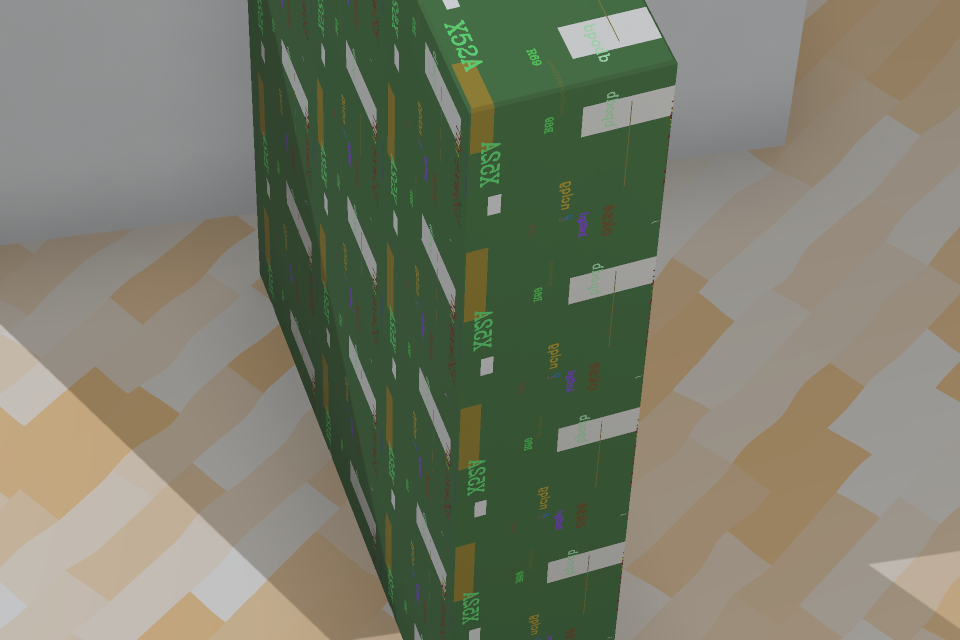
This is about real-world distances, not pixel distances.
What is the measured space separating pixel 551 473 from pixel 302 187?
0.15 meters

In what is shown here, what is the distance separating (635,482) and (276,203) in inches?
5.77

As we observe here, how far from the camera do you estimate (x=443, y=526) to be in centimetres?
88.3

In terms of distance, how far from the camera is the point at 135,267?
1077 mm

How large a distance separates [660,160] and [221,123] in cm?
31.0

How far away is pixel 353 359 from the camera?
3.119ft

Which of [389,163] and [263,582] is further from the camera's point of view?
[263,582]

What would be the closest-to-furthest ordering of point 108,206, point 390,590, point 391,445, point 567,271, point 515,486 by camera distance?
point 567,271
point 515,486
point 391,445
point 390,590
point 108,206

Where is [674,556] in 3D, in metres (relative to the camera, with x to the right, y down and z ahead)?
(0.062, 0.075, 1.010)

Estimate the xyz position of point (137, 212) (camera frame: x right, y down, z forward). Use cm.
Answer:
(-11.6, -3.7, 108.2)

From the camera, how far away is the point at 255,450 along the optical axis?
1031mm

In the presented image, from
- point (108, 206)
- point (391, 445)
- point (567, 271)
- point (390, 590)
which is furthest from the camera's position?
point (108, 206)

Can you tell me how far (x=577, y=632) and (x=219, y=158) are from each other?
0.23 metres

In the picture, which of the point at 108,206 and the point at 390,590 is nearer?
the point at 390,590

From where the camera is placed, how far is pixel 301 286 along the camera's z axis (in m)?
1.00

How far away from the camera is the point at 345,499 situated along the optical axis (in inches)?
40.16

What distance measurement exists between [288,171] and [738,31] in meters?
0.18

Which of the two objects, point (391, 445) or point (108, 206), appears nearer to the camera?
point (391, 445)

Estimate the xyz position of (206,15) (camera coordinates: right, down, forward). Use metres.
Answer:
(-0.087, -0.097, 1.014)

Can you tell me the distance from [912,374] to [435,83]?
13.47 inches

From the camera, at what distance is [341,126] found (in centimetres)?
88.2

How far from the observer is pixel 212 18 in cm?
101.5

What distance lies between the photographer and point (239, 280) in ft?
3.53
